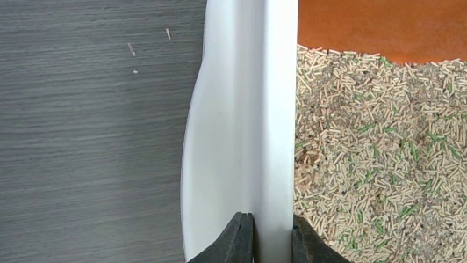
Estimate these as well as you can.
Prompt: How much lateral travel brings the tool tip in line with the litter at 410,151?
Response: 0.117 m right

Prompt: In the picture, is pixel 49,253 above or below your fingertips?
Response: below

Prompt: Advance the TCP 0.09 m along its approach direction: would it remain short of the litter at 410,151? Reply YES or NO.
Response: YES

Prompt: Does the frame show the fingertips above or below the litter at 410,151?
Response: below

